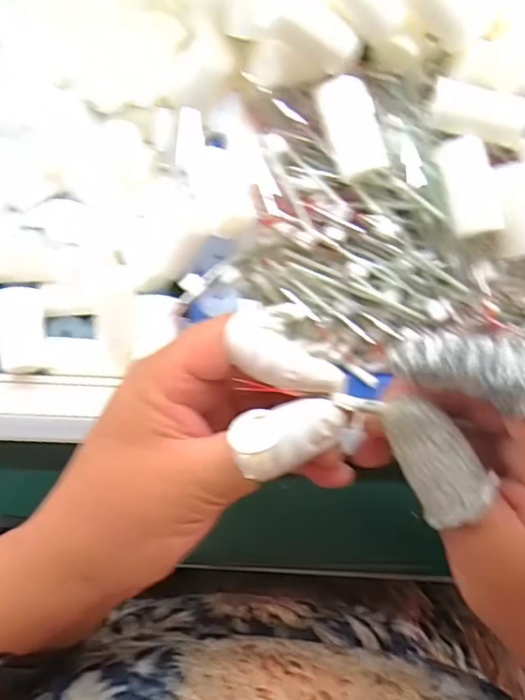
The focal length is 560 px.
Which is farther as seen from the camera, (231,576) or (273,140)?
(231,576)

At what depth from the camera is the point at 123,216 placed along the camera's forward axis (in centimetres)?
30.6

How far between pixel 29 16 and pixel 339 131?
161 millimetres

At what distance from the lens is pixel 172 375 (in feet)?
0.696

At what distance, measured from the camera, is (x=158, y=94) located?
0.274m

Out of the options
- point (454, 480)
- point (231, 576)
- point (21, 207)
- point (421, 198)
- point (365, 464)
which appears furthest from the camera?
point (231, 576)

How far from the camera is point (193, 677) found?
22.5cm

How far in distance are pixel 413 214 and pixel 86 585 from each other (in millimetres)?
214

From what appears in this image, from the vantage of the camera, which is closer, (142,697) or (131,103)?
(142,697)

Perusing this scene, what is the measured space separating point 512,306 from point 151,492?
0.207 metres

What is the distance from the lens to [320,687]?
0.229 meters

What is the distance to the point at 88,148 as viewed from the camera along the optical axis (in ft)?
0.928

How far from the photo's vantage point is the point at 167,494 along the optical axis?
0.200m

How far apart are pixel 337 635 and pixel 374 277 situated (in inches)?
7.60

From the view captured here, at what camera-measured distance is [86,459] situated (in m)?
0.214

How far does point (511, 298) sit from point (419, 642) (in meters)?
0.204

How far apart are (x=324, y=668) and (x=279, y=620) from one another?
7.2 centimetres

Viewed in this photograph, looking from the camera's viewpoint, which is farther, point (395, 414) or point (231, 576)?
point (231, 576)

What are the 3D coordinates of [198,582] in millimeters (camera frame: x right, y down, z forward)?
(-41, 146, 355)

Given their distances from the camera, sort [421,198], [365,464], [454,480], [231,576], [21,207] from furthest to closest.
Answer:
[231,576], [21,207], [421,198], [365,464], [454,480]

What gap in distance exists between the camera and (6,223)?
0.285 meters

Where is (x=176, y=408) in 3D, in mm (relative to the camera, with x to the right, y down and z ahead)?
(-33, 22, 214)

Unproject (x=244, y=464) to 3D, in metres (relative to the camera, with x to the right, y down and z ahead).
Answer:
(-0.006, 0.040, 0.199)
